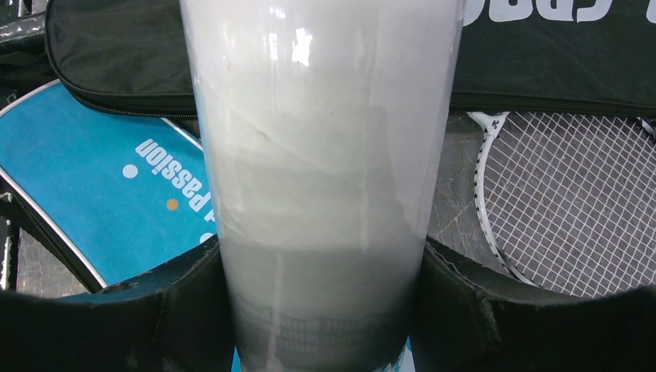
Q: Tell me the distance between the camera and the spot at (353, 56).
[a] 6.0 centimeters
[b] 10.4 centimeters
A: a
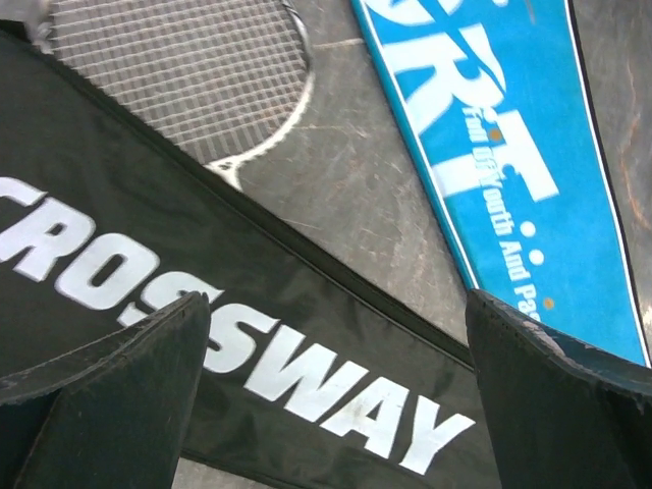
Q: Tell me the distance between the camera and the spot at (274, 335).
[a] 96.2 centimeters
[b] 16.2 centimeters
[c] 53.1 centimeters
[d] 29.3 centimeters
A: d
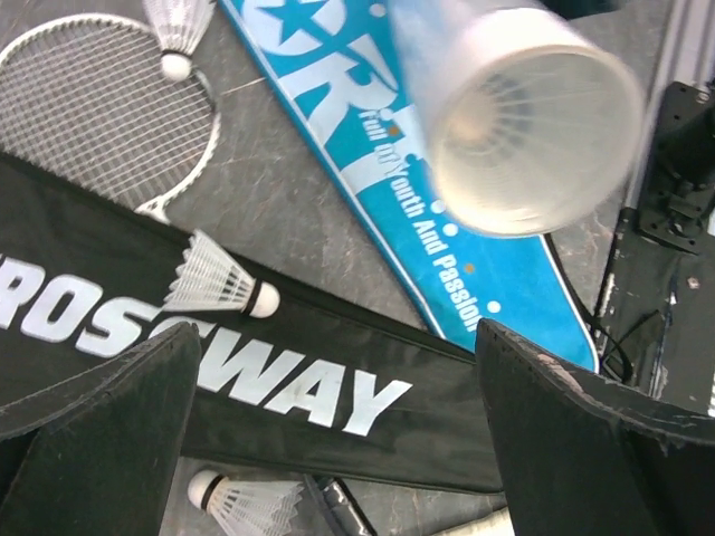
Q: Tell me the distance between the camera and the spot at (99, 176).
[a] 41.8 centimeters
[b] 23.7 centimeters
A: a
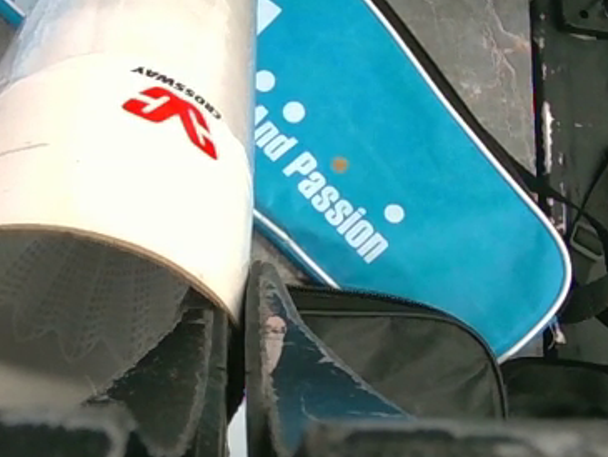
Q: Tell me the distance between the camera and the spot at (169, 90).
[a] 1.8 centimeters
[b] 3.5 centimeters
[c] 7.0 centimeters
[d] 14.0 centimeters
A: d
